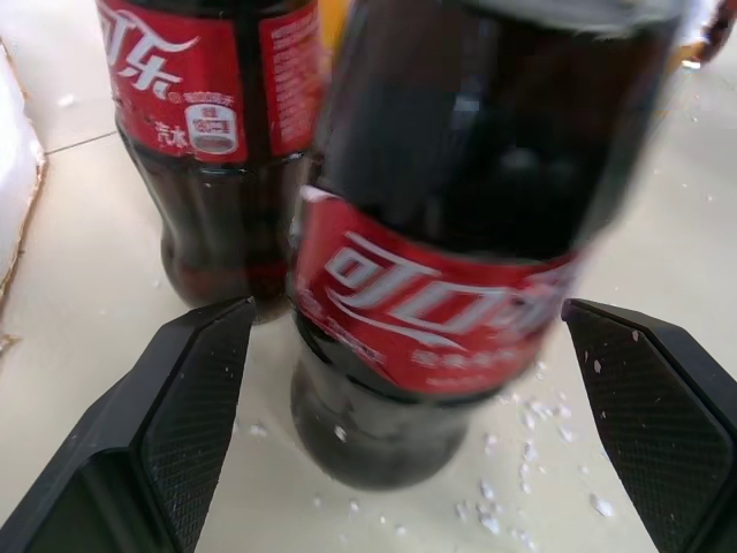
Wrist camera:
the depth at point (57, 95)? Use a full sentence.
The photo places point (57, 95) at a depth of 0.246 m.

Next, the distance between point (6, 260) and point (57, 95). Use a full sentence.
A string stretched from point (6, 260) to point (57, 95) would measure 0.121 m.

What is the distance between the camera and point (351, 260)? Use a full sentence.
Looking through the camera, point (351, 260) is about 0.074 m away.

